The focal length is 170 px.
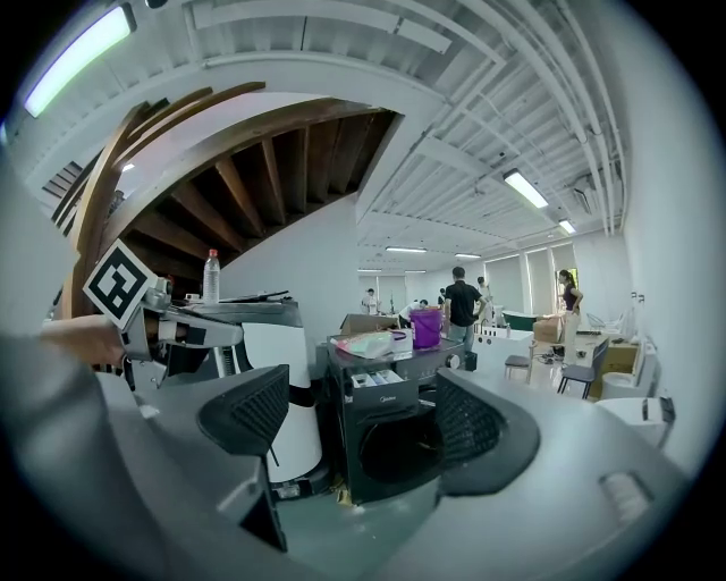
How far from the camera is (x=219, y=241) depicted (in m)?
1.284

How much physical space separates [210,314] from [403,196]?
269.4cm

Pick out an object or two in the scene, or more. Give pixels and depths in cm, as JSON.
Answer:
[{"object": "open drawer", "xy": [373, 378], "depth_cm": 56.3}, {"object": "washing machine", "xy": [391, 437], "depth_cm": 51.5}]

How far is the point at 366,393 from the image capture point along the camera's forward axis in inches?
16.74

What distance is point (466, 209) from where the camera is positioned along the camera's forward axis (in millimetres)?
2691

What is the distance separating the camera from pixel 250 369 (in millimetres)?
518

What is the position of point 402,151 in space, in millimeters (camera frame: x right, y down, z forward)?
(357, -1198, 1287)

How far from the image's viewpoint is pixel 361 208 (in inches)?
91.32

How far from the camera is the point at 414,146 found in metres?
1.214

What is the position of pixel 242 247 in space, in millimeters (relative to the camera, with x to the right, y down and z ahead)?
(-1284, -401, 1600)

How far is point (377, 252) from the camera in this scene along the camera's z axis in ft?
15.372

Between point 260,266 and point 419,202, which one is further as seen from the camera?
point 419,202

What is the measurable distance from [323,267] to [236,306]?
1.409m

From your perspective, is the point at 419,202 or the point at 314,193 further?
the point at 419,202

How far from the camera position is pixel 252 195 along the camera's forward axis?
1161mm

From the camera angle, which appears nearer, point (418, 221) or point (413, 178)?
point (413, 178)

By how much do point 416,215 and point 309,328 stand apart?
8.842 feet

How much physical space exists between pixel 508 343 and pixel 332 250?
118.43 inches
